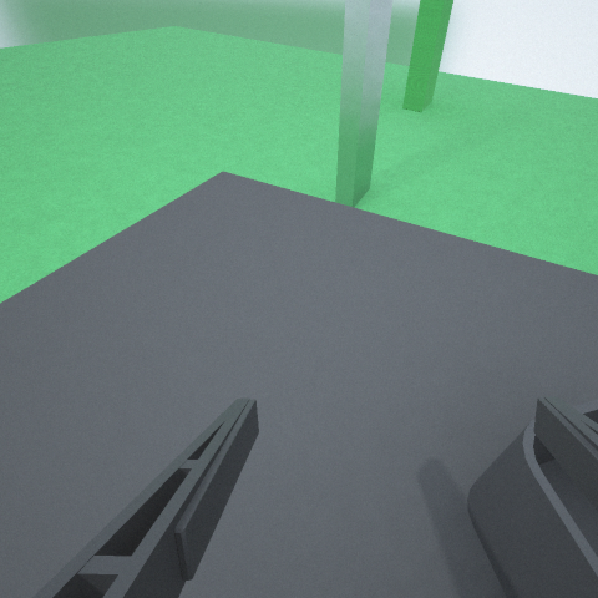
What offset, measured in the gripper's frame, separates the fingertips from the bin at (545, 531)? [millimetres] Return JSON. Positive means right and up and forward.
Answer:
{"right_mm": 54, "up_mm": -48, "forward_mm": 7}
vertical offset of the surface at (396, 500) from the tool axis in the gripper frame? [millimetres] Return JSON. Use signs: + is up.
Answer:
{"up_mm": -80}
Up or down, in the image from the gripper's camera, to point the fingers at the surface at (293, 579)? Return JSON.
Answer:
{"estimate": "down"}
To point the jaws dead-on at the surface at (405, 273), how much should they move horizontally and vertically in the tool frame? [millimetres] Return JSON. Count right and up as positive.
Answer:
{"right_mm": 30, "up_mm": 8}
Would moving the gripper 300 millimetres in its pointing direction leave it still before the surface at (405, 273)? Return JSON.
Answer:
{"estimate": false}
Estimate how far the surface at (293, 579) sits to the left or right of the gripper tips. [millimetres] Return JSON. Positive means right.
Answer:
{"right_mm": -38}
